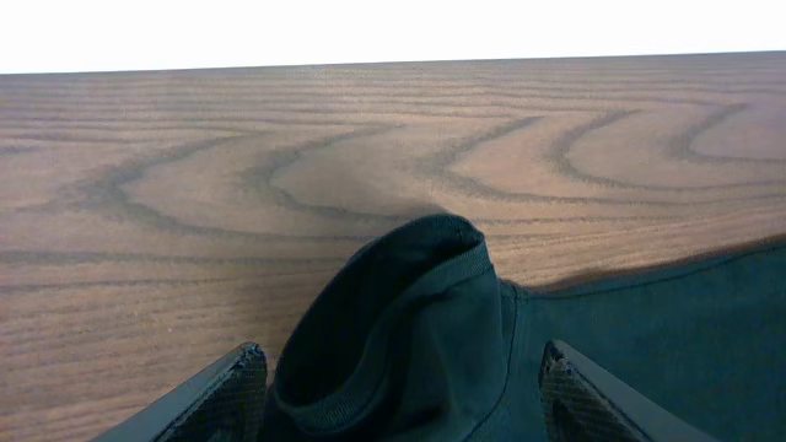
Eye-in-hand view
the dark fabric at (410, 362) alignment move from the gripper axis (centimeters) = right 1; down 7
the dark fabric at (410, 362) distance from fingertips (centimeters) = 10
